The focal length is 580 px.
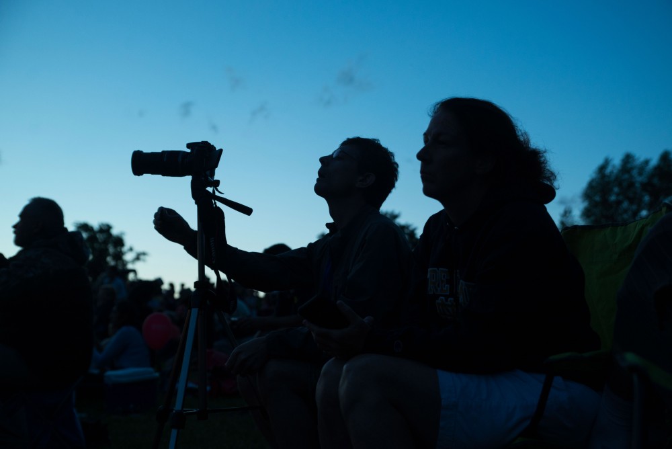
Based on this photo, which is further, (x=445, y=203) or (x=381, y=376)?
(x=445, y=203)

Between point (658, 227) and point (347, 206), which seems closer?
point (658, 227)

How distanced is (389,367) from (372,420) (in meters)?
0.15

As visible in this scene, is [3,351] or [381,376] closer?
[381,376]

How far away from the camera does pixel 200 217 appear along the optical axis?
2.79 metres

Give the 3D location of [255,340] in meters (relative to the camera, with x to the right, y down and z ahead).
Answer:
(-0.35, 0.50, 2.54)

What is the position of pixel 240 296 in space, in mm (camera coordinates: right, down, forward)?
(-2513, 1909, 15430)

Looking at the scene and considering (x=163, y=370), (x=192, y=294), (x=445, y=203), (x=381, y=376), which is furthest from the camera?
(x=163, y=370)

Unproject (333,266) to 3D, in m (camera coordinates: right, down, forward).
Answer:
(-0.01, 0.21, 2.93)

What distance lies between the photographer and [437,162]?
7.03ft

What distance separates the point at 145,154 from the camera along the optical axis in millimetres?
2906

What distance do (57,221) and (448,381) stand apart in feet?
10.8

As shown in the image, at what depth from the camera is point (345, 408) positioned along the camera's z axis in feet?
5.35

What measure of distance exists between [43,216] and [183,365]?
200 cm

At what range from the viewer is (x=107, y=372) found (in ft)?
22.2

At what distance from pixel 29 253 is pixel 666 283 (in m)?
3.66

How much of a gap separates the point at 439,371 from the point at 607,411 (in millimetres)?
449

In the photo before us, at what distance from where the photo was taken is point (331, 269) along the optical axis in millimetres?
2943

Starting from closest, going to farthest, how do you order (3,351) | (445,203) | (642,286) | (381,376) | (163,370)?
(642,286), (381,376), (445,203), (3,351), (163,370)

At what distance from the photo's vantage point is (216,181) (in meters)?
2.89

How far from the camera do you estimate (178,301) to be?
1501 centimetres

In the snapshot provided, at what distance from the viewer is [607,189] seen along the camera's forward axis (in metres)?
38.4

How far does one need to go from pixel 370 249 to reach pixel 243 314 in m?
6.52
